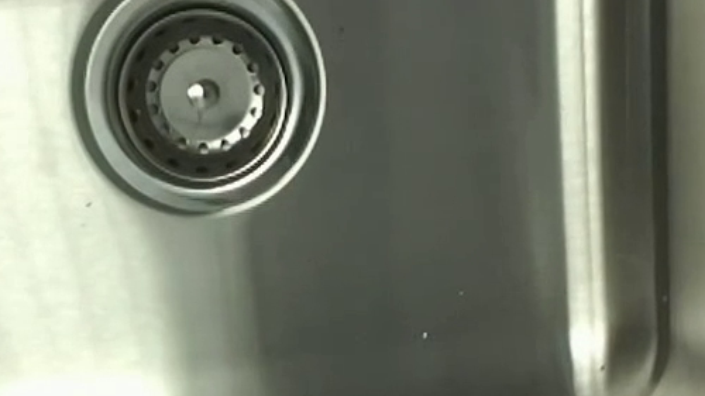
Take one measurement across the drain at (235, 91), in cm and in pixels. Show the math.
Real size ≈ 11.9 cm
Endpoints: (78, 91), (322, 91)
Apparent size = 322 - 78 = 244 px
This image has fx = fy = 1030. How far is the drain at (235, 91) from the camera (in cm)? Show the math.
Distance = focal length * real size / apparent size = 1030 * 11.9 / 244 = 50.2 cm
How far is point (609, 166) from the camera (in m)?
0.47
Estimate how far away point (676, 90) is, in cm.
43.3
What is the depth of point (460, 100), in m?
0.49
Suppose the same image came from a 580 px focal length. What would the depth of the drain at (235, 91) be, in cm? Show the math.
Distance = focal length * real size / apparent size = 580 * 11.9 / 244 = 28.3 cm
